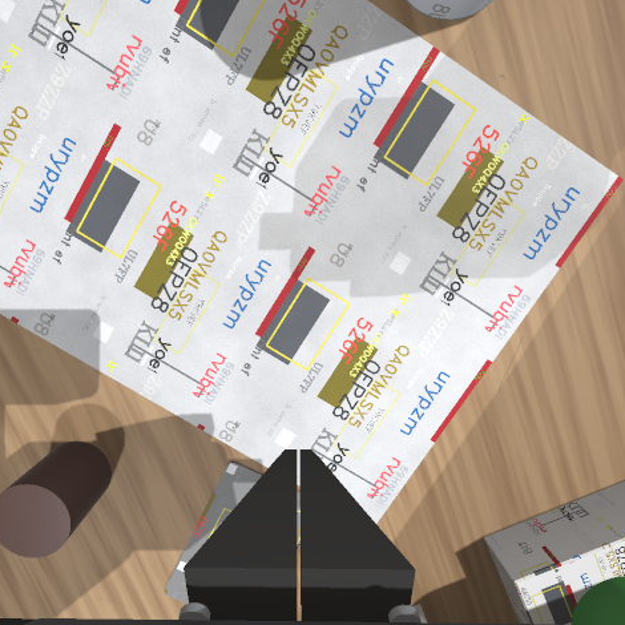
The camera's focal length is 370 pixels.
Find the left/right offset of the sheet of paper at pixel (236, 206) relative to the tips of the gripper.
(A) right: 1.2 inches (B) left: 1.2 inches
B
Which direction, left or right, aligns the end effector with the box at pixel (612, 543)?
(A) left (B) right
B
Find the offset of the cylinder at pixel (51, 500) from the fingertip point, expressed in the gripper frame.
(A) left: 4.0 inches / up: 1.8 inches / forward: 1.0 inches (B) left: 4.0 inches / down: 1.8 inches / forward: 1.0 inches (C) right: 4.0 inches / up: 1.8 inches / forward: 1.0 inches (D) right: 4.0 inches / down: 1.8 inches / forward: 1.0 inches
B
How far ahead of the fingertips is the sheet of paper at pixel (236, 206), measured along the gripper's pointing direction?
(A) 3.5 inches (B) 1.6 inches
A
